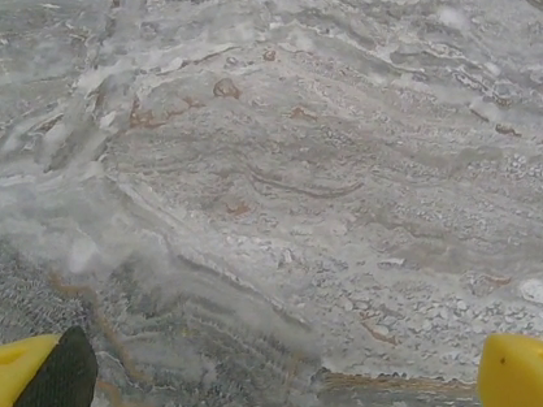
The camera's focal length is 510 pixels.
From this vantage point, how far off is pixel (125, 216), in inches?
8.6 inches.
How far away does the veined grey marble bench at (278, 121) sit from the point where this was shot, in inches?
9.8 inches.
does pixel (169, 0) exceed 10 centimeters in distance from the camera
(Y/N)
Y.
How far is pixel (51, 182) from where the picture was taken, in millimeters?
230 millimeters.
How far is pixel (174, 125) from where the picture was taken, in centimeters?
24.8 centimeters.
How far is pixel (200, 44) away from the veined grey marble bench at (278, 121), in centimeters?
7.5 centimeters.
